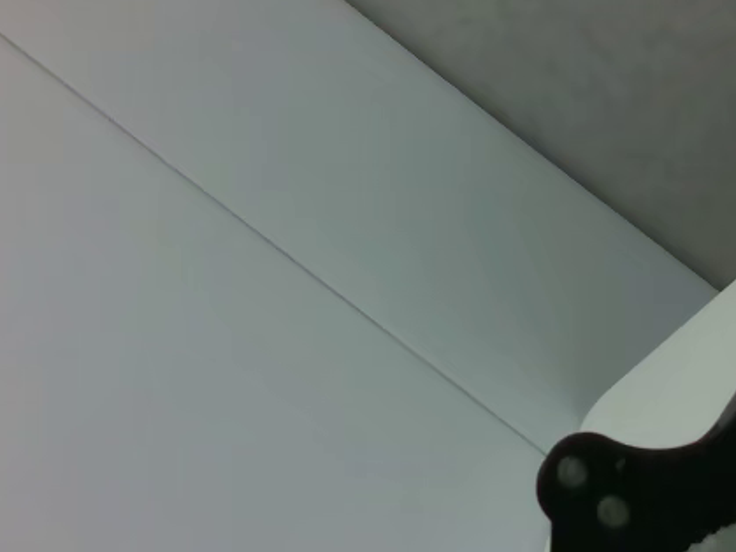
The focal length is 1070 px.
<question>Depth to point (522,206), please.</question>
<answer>I'd estimate 0.888 metres.</answer>
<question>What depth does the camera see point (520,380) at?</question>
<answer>Point (520,380) sits about 0.763 metres away.</answer>
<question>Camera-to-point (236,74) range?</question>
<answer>0.789 metres, roughly.</answer>
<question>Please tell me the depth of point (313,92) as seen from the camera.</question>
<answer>I'd estimate 0.828 metres.</answer>
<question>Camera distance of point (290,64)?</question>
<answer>0.833 metres, roughly.</answer>
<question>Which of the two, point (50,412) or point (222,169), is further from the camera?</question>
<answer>Point (222,169) is further.</answer>
